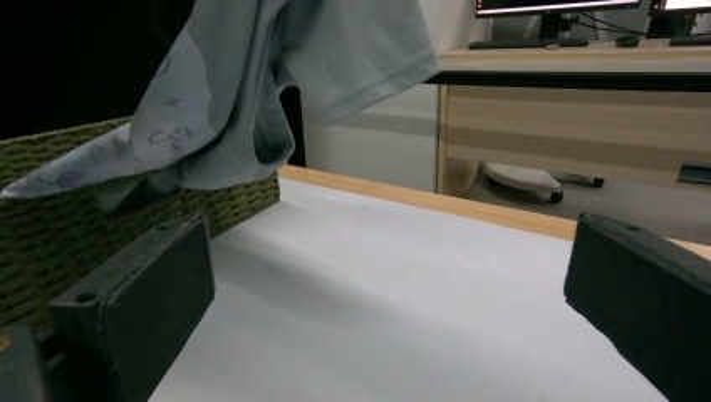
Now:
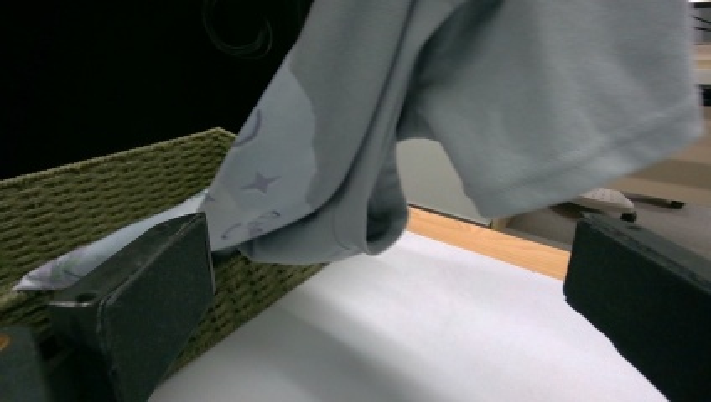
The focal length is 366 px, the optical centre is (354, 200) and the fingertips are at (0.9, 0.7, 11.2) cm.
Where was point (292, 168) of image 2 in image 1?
[194, 94]
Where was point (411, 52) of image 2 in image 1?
[265, 23]
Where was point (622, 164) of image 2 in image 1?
[393, 89]
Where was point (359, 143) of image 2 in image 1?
[239, 81]
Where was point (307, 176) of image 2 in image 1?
[206, 102]
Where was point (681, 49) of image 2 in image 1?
[414, 21]
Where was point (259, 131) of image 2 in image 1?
[169, 68]
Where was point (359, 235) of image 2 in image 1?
[250, 151]
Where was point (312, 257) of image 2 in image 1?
[223, 172]
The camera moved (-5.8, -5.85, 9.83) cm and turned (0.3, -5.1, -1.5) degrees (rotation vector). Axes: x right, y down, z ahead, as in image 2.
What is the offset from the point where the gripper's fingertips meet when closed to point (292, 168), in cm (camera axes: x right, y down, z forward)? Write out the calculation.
In image 1: (194, 94)
Lens distortion: small
With the camera's turn undone = (194, 94) rotated by (-0.3, 5.1, 1.5) degrees = (234, 96)
Shift in y = 96 - 168 = -72 px
Pixels from centre = 96 - 200 = -104 px
Depth = (focal length * move down - pixels from centre * move ahead) / shift = (366 * (-5.85) - (-104) * 9.83) / (-72) = (-2141.1 - (-1022.32)) / (-72) = -1118.78 / (-72) = 15.5 cm
Right of the camera = (x - centre x) * depth / focal length = (292 - 354) * 15.5 / 366 = -2.6 cm
Down from the camera = (y - centre y) * depth / focal length = (168 - 200) * 15.5 / 366 = -1.4 cm
From the fingertips = (right, down, depth) - fingertips = (-2.6, -1.4, 15.5) - (0.9, 0.7, 11.2) = (-3.5, -2.1, 4.3) cm
Would the fingertips close on that exact spot? no
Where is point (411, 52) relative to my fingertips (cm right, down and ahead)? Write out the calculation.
In image 1: (265, 23)
Lens distortion: small
With the camera's turn undone = (265, 23) rotated by (-0.3, 5.1, 1.5) degrees = (304, 27)
Shift in x = 304 - 411 = -107 px
Pixels from centre = 304 - 354 = -50 px
Depth = (focal length * move right - pixels from centre * move ahead) / shift = (366 * (-5.8) - (-50) * 9.83) / (-107) = (-2122.8 - (-491.5)) / (-107) = -1631.3 / (-107) = 15.2 cm
Right of the camera = (x - centre x) * depth / focal length = (411 - 354) * 15.2 / 366 = 2.4 cm
Down from the camera = (y - centre y) * depth / focal length = (52 - 200) * 15.2 / 366 = -6.1 cm
From the fingertips = (right, down, depth) - fingertips = (2.4, -6.1, 15.2) - (0.9, 0.7, 11.2) = (1.5, -6.8, 4.0) cm
Would the fingertips close on that exact spot? no
